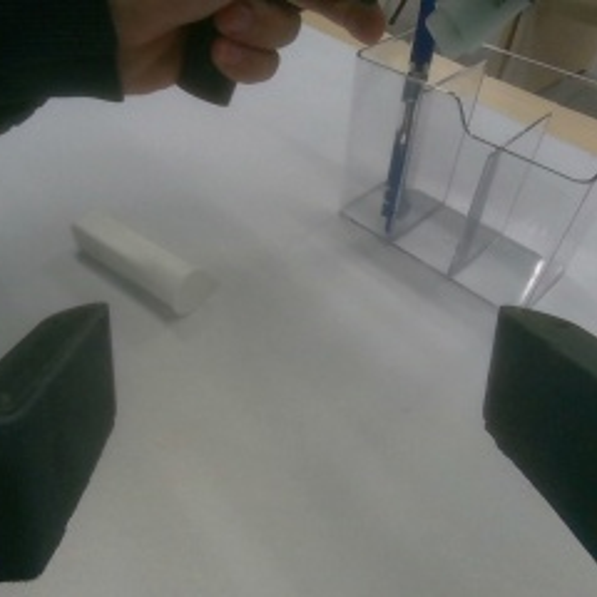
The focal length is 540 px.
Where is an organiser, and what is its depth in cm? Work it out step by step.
Location: (523, 130)
Edge pixels: (444, 273), (516, 56)
Apparent size = √((516 − 444)² + (273 − 56)²) = 229 px
Real size ≈ 11.6 cm
Depth = focal length × real size ÷ apparent size = 540 × 11.6 ÷ 229 = 27.4 cm
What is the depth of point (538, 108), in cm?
27.3
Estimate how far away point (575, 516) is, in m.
0.078
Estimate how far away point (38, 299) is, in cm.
29.7
